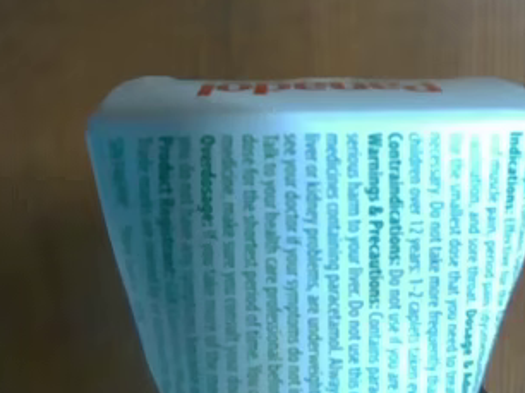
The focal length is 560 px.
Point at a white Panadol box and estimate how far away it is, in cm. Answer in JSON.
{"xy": [321, 201], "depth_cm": 5.8}
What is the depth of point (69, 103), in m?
0.198
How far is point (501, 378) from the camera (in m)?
0.215
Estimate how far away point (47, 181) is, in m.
0.206
